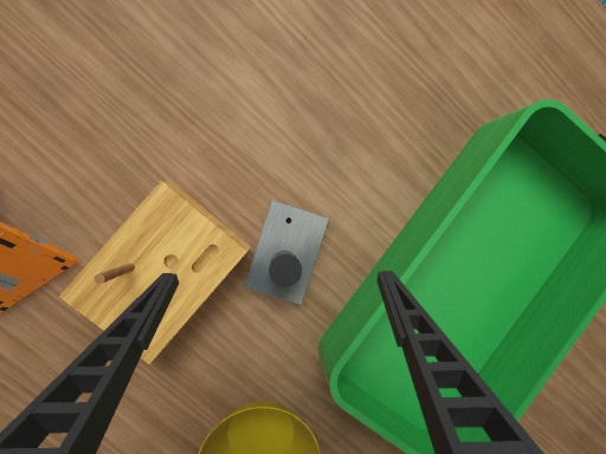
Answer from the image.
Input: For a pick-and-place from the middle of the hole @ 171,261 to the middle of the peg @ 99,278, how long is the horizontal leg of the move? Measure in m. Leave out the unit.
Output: 0.03
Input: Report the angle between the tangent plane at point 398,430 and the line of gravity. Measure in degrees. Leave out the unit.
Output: 0
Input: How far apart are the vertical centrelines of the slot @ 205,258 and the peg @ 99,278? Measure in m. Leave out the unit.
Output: 0.05
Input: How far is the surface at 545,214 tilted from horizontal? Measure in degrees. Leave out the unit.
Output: 0
